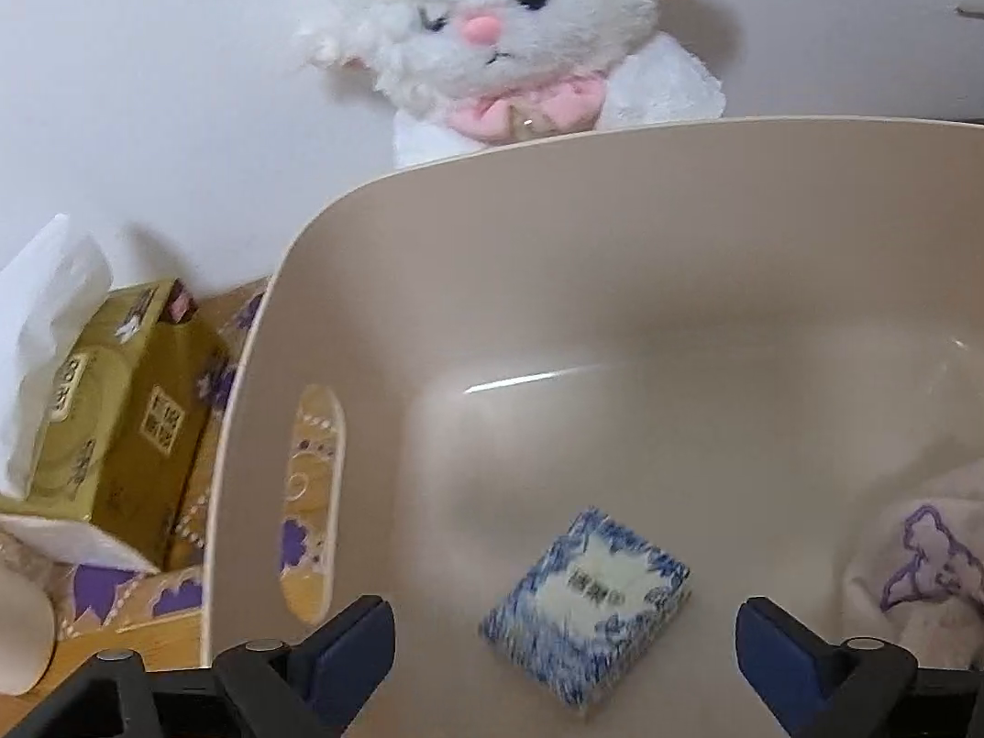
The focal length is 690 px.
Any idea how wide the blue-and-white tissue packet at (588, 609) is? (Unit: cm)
Something like 6.3 centimetres.
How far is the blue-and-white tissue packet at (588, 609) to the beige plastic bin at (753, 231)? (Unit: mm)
Roughly 154 millimetres in a straight line.
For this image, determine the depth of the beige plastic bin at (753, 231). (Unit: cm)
It's about 24.8 centimetres away.
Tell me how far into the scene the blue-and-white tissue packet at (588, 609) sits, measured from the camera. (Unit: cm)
About 23.1 centimetres from the camera.
